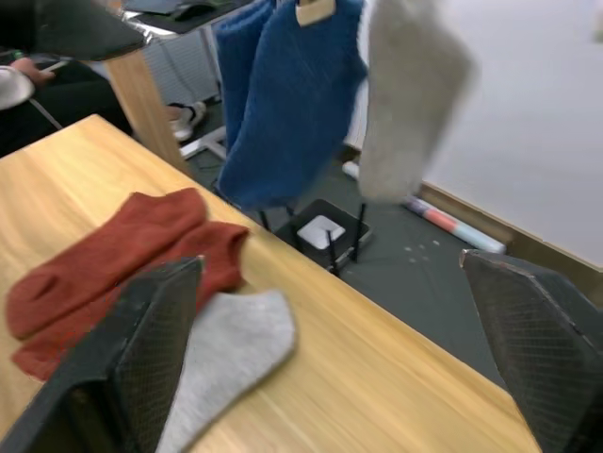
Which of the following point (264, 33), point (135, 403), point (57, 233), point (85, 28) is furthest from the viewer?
point (57, 233)

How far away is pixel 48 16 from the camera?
126mm

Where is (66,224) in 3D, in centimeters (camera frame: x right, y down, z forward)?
(-23.6, -0.1, 36.7)

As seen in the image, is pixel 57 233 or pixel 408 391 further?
pixel 57 233

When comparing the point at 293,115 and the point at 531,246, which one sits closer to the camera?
the point at 293,115

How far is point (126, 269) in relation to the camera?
12.39 inches

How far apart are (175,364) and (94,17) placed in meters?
0.128

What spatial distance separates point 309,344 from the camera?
0.260 meters

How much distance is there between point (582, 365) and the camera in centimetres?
6.1

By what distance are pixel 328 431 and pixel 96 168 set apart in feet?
1.257

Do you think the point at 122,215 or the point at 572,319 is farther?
the point at 122,215

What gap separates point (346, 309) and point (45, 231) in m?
0.305

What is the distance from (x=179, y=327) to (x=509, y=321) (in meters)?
0.075

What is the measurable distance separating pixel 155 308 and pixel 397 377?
0.682 feet

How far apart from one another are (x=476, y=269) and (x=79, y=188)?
0.428m

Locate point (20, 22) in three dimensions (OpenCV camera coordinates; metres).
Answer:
(-0.098, -0.071, 0.127)

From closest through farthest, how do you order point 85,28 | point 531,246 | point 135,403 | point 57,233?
point 135,403 → point 85,28 → point 57,233 → point 531,246

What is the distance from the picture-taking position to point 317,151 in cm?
29.1

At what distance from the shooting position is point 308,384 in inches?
9.48

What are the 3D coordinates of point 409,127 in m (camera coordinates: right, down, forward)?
(0.079, -0.070, 0.266)

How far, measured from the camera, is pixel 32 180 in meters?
0.423

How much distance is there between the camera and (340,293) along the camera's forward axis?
286mm

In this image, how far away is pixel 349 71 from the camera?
0.247m
